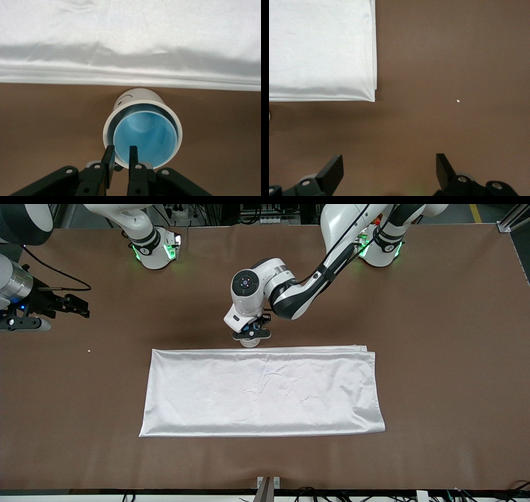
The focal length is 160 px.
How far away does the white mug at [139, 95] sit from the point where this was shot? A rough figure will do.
about 8 in
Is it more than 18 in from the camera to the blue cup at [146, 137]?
no
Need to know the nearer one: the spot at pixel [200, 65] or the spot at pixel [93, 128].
the spot at pixel [200, 65]
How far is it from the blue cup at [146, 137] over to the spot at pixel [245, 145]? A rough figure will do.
about 7 in
